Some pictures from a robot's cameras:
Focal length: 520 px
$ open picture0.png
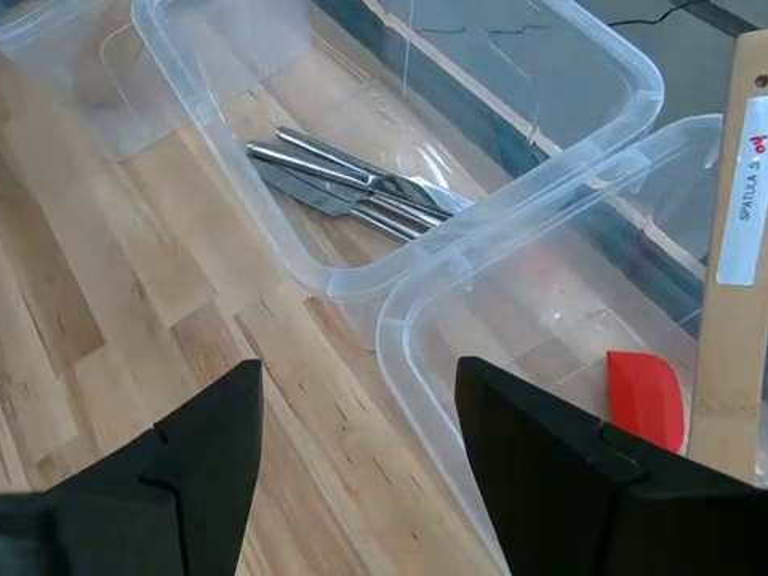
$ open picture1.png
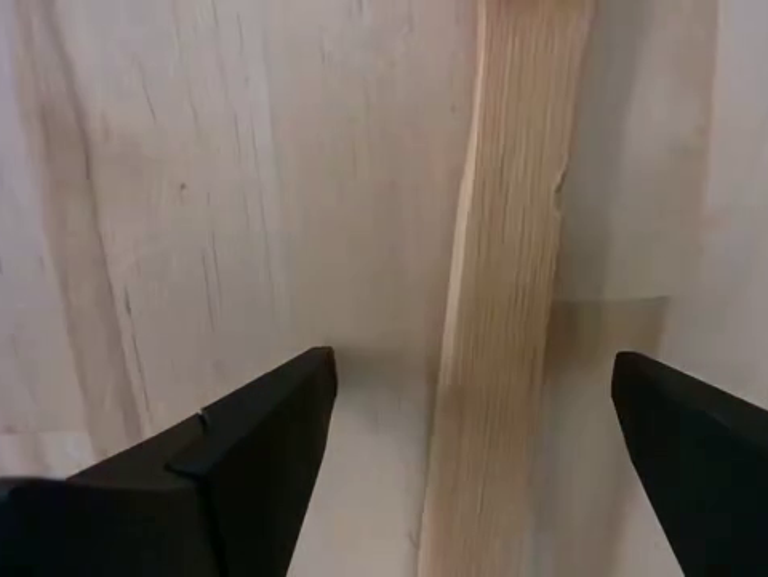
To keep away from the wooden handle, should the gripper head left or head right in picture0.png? left
